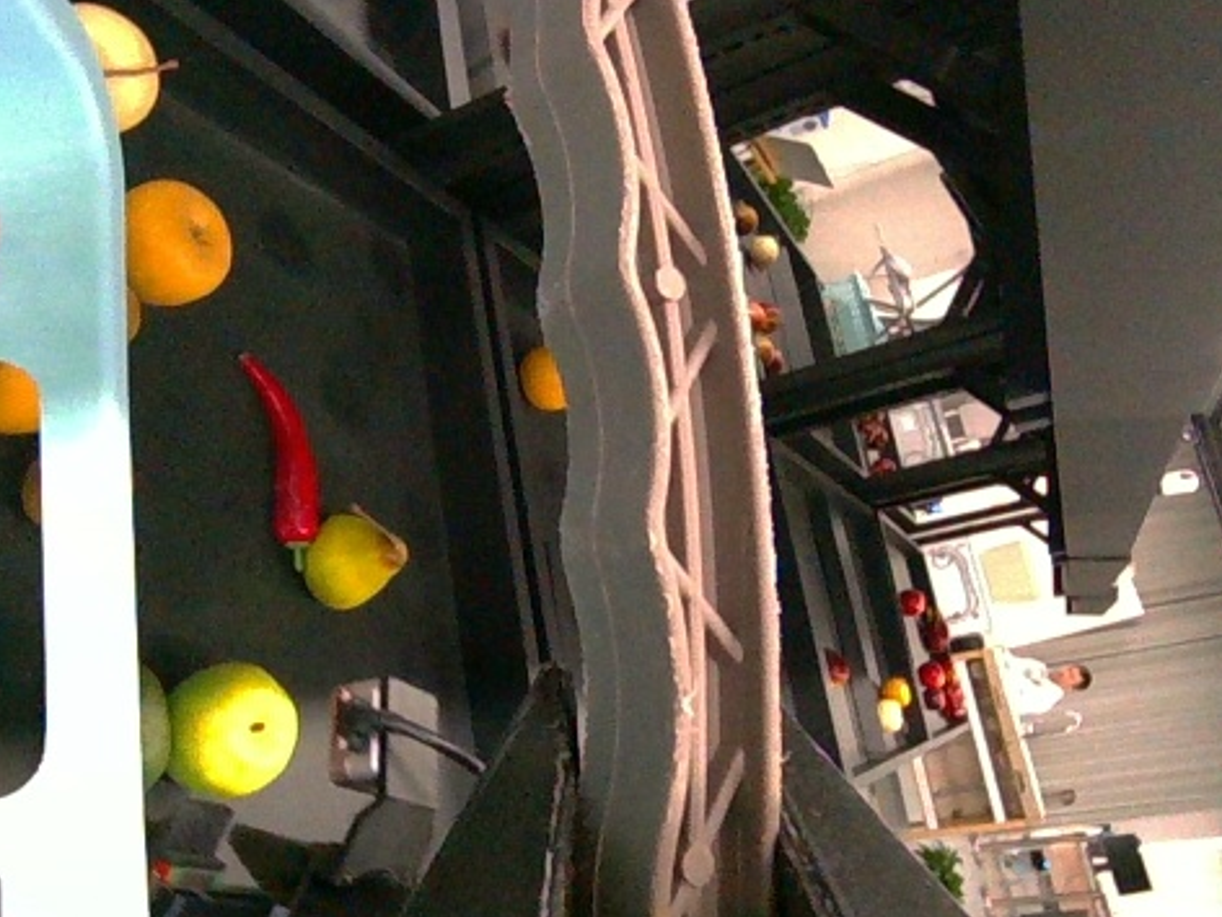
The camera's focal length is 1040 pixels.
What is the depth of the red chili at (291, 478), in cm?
78.3
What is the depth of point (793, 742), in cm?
8.1
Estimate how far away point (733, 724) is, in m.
0.079
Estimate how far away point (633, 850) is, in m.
0.072
